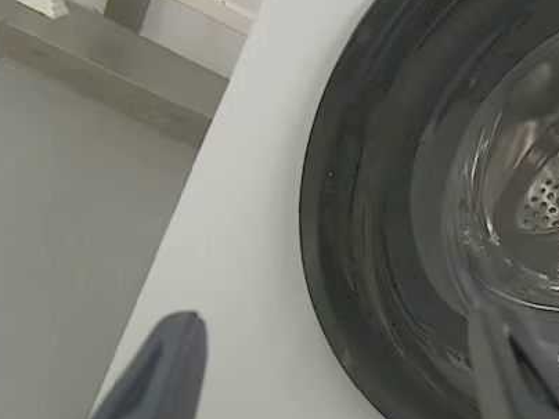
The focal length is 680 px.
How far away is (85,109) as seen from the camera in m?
1.136

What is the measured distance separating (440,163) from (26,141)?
0.734 metres

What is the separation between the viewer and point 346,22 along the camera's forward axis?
0.408 m

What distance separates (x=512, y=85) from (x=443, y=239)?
0.117m

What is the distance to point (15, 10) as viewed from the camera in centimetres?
113.8

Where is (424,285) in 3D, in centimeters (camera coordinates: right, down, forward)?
(10.0, 5.4, 47.7)

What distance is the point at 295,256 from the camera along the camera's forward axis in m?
0.492

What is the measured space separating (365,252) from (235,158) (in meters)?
0.105

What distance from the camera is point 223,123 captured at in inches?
17.78

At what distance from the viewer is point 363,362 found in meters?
0.491

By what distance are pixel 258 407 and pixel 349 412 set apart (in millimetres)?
74

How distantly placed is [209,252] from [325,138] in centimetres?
13.1

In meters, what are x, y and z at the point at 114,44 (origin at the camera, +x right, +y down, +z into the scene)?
(-0.255, -0.253, 1.099)

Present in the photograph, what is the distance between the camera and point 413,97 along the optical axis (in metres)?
0.407

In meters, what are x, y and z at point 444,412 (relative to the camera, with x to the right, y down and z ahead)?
(0.122, 0.153, 0.509)

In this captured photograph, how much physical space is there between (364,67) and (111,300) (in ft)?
1.762

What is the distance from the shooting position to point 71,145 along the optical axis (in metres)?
1.047

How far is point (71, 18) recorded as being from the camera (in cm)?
114.4
